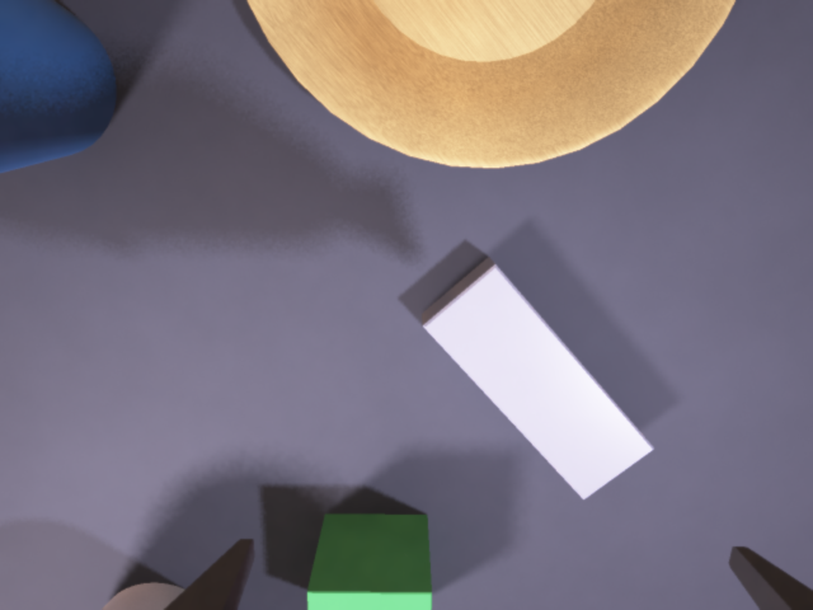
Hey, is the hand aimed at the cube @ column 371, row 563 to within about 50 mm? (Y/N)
N

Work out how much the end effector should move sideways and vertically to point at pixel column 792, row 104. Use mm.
135 mm right / 105 mm up

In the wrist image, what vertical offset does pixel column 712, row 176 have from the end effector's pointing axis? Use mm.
77 mm up

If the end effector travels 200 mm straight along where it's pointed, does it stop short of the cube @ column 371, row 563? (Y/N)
N

